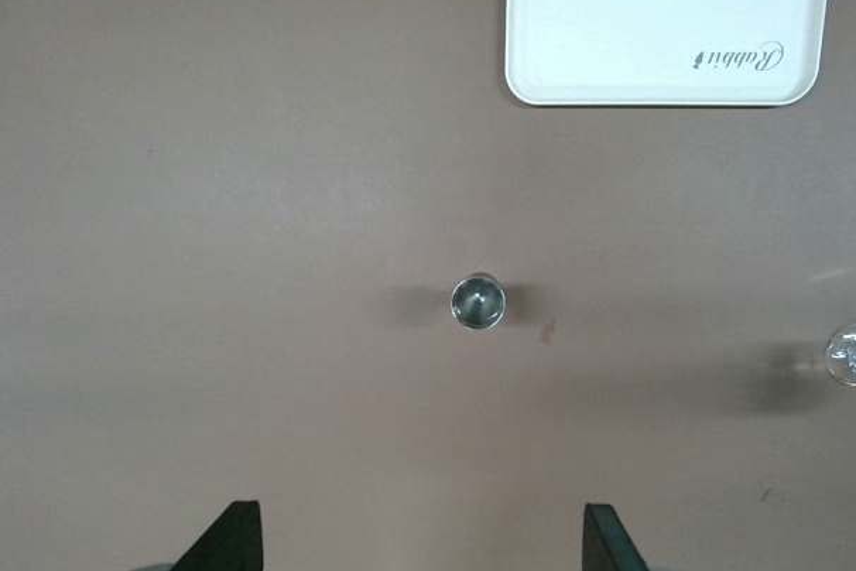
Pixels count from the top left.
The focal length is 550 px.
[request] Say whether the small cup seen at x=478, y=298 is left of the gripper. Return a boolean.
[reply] False
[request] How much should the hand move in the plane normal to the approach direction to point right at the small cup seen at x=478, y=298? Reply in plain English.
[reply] To line the gripper up with the small cup seen at x=478, y=298 in its own frame, it should move 0.029 m right and 0.061 m up.
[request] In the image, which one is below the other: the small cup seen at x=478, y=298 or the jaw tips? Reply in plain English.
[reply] In the image, the jaw tips are below the small cup seen at x=478, y=298.
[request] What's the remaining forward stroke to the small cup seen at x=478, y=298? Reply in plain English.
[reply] Ignoring sideways offset, the small cup seen at x=478, y=298 is ahead of the fingertips along the gripper's axis by 0.322 m.
